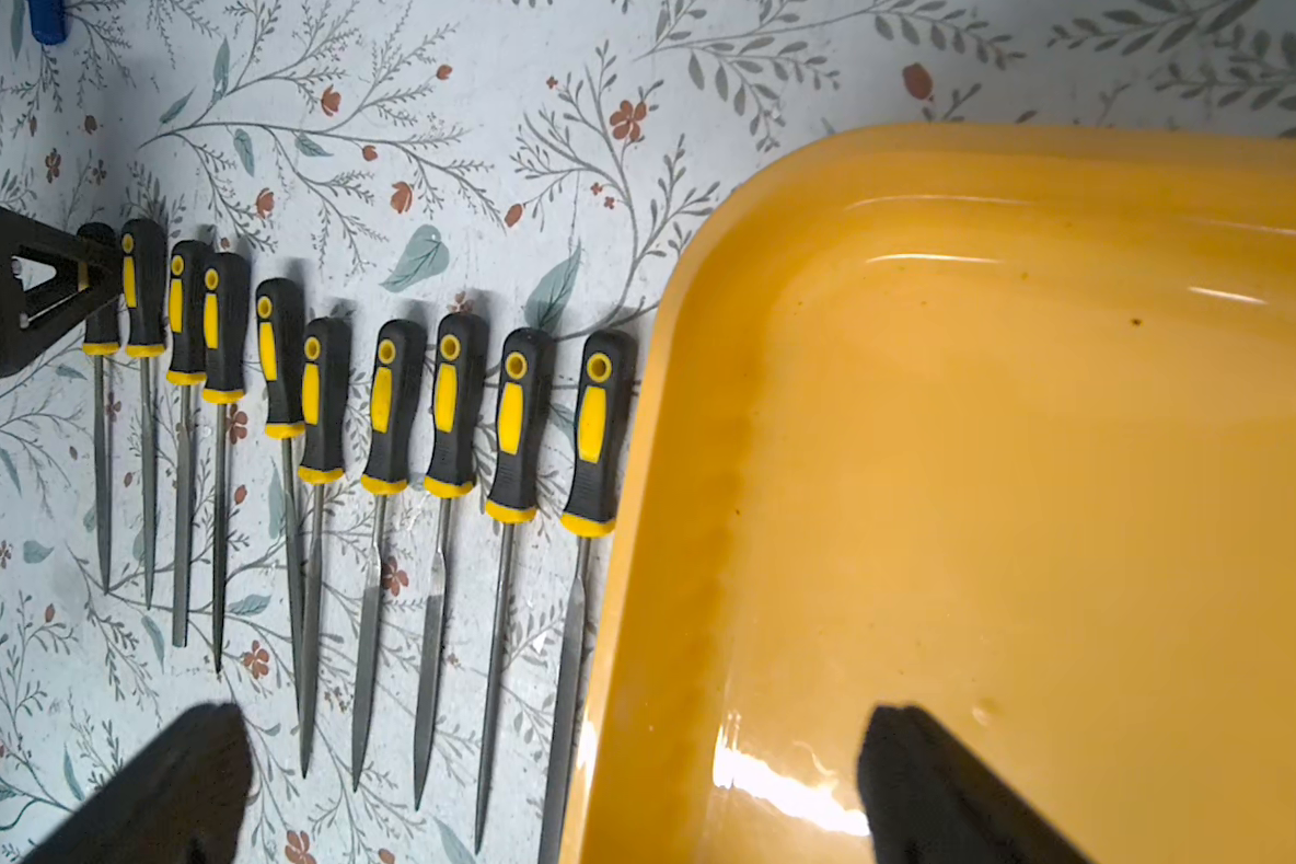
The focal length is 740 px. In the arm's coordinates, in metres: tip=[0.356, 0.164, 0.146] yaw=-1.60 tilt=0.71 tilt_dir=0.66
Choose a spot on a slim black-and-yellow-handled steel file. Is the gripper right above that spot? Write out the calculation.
Slim black-and-yellow-handled steel file: at (531, 353)
Going straight down, the gripper lands at: (787, 542)
Offset right in the image ≈ -0.080 m
Offset up in the image ≈ 0.051 m
Image right, in the arm's axes = (cos(yaw), sin(yaw)) = (cos(-1.60), sin(-1.60)) = (-0.029, -1.000)
Image up, in the arm's axes = (-sin(yaw), cos(yaw)) = (1.000, -0.029)
Move = offset right · image right + offset up · image up = -0.080 · (-0.029, -1.000) + 0.051 · (1.000, -0.029) = (0.053, 0.079) m
Target = tip + move = (0.356, 0.164) + (0.053, 0.079) = (0.409, 0.243) m
Distance to move = √(0.053² + 0.079²) = 0.095 m
Lined up (within 0.02 m)? 0.095 ≥ 0.02, so no
